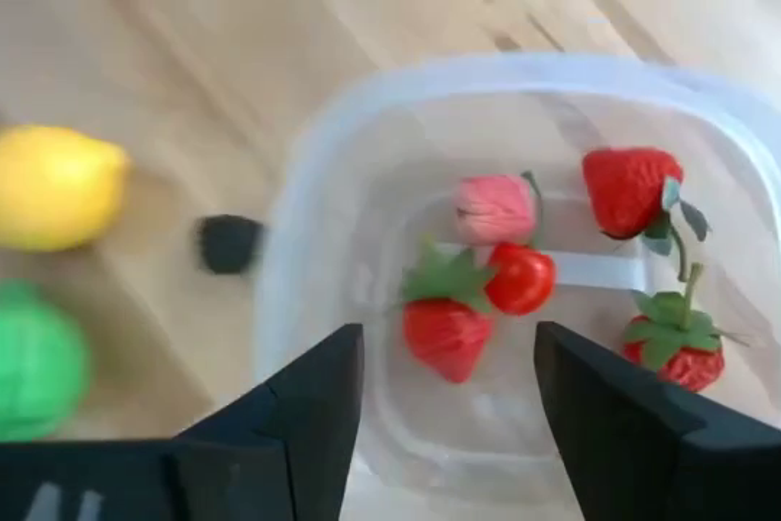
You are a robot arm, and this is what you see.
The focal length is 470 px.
Input: If a detector's box for the tupperware @ x=449, y=120 landed squarely on the green fruit @ x=12, y=342, is the box displaced to the right or left of where it belongs? Answer in JSON.
Output: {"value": "left"}
Input: If the image were rotated 180 degrees, which side of the tupperware @ x=449, y=120 would the green fruit @ x=12, y=342 be on, right or left? Answer in JSON.
Output: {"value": "right"}
